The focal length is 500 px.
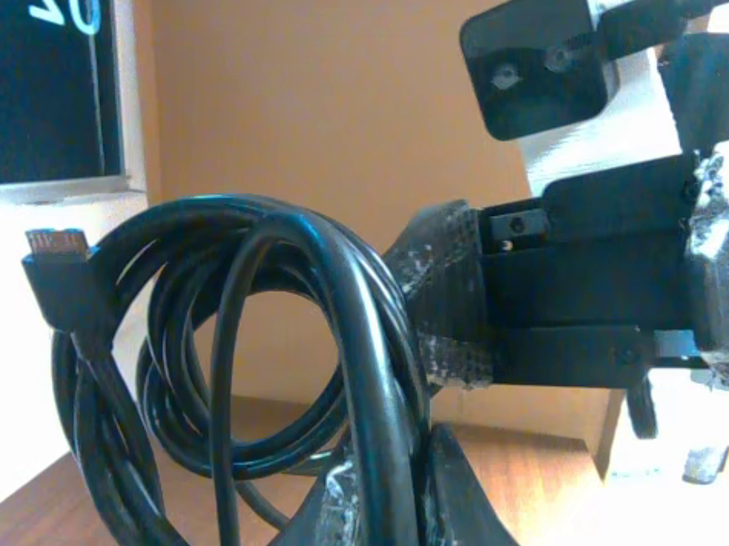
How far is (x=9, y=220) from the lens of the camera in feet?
2.186

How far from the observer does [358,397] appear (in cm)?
8.0

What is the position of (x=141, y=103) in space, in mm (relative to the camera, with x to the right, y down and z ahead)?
(-378, -290, 885)

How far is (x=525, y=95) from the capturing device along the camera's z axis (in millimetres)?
163

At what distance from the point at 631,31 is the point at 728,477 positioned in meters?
2.588

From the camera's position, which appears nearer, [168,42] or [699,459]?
[168,42]

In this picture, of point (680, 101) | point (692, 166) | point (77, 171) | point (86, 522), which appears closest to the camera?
point (692, 166)

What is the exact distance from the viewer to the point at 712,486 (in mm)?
1960

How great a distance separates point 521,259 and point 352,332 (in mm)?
107

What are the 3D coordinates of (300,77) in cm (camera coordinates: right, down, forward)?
(-10.1, -31.1, 80.2)

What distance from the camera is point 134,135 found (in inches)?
35.64

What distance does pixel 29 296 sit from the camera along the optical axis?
705 millimetres

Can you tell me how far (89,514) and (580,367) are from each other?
28.06 inches

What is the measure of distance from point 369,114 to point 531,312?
0.672 metres

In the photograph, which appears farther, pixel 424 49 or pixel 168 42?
pixel 168 42

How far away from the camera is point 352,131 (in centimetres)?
80.3

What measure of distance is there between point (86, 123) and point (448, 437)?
92.1 centimetres

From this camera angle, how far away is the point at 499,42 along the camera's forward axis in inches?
6.32

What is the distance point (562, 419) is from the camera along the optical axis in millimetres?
839

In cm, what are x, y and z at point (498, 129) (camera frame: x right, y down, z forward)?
(4.7, -5.1, 17.3)

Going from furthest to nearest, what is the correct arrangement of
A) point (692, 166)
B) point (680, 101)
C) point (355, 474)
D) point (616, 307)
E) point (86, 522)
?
point (86, 522) → point (680, 101) → point (616, 307) → point (692, 166) → point (355, 474)

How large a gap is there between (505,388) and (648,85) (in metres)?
0.767

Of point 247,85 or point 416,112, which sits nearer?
point 416,112
